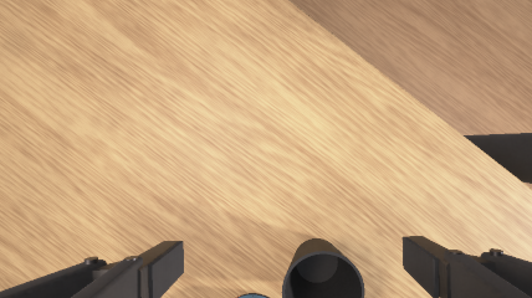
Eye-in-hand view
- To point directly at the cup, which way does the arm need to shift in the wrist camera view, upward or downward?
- down
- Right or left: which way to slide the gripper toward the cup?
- right
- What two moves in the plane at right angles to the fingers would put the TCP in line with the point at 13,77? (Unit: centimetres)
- 35.1 cm to the left; 14.8 cm up
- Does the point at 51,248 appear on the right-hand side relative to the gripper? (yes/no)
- no
